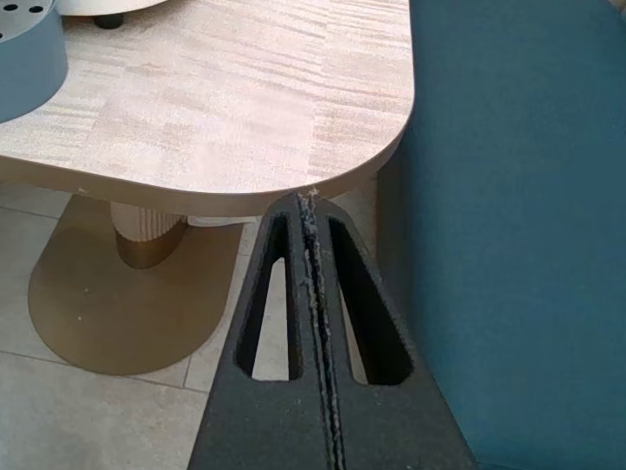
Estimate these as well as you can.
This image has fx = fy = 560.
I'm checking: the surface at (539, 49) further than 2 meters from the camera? No.
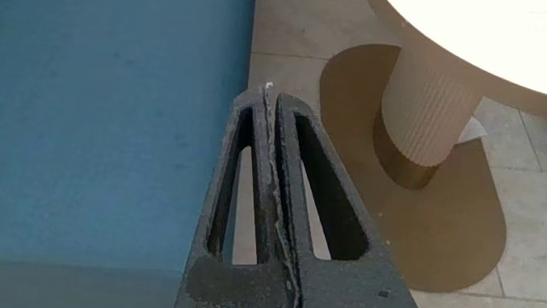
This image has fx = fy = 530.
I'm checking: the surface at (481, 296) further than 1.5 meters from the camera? No.
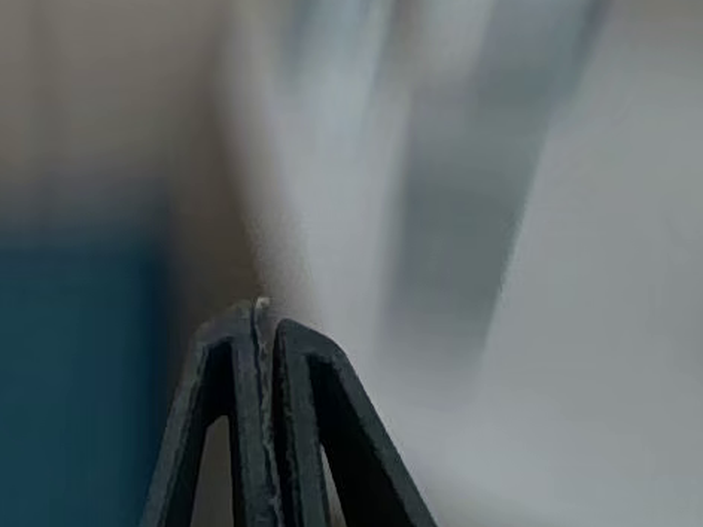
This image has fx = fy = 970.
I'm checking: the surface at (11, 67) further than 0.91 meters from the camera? Yes.
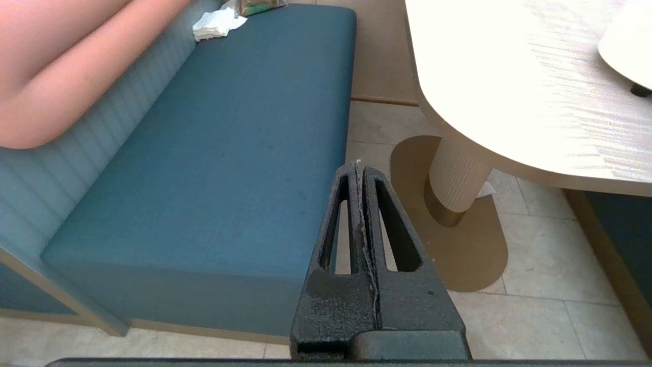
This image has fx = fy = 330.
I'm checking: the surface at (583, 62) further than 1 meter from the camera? No.
